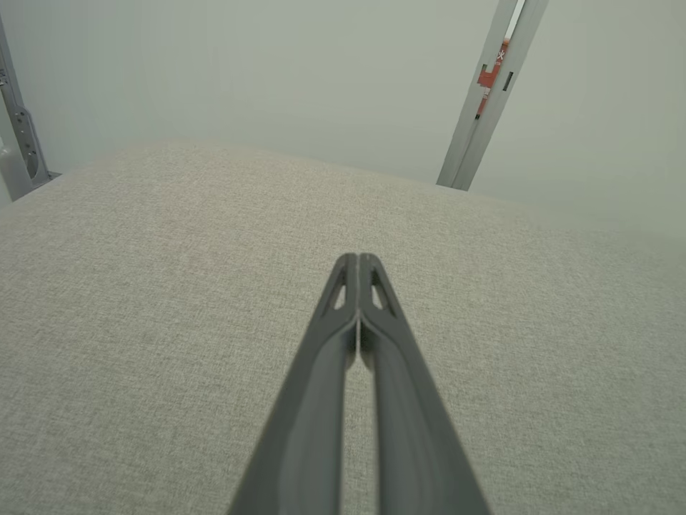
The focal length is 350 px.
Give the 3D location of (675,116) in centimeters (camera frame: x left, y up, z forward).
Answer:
(-66.4, 28.0, 65.5)

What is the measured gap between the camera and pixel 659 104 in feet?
2.119

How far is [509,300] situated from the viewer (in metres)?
0.292

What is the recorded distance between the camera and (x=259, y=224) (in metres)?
0.321

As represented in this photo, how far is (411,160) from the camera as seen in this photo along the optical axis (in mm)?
766

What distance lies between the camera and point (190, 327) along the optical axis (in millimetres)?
227

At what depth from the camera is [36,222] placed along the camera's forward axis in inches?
11.42

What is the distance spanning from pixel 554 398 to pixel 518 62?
0.641 meters

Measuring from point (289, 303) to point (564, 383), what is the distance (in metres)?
0.198

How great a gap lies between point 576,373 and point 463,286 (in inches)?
3.93

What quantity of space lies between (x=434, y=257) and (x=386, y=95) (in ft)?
1.621

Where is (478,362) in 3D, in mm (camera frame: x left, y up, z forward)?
(-93, -72, 240)

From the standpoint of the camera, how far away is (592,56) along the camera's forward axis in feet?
2.005

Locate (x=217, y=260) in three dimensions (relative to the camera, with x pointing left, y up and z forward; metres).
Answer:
(0.099, -0.002, 0.275)

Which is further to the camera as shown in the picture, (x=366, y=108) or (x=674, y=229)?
(x=674, y=229)

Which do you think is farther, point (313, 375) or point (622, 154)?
point (622, 154)

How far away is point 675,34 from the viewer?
0.574 meters

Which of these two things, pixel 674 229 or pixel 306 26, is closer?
pixel 306 26

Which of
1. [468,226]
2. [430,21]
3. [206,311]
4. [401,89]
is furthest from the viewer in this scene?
[401,89]

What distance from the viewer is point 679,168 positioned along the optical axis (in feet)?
2.347

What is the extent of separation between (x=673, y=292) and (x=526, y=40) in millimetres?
506

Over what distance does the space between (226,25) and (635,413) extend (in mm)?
804

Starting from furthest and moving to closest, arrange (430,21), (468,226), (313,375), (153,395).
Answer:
1. (430,21)
2. (468,226)
3. (153,395)
4. (313,375)
